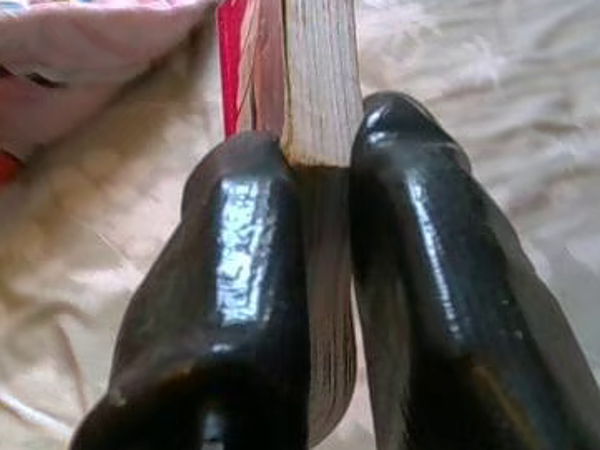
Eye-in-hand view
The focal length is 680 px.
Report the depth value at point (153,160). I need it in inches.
20 in.
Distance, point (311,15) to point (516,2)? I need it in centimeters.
56 cm.
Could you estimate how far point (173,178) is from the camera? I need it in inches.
19 in.
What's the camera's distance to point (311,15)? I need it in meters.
0.09 m.
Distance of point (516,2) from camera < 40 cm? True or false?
False.
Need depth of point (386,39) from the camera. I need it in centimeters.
57 cm.
